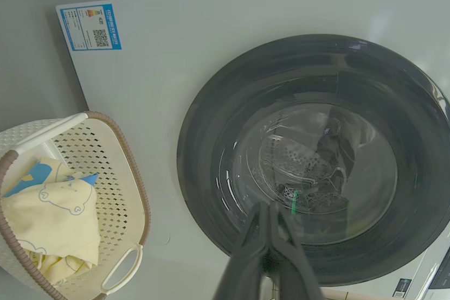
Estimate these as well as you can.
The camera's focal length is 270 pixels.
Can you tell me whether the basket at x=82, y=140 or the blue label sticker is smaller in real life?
the blue label sticker
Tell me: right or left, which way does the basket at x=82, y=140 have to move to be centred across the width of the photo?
right
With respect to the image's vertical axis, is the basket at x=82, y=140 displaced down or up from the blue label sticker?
down
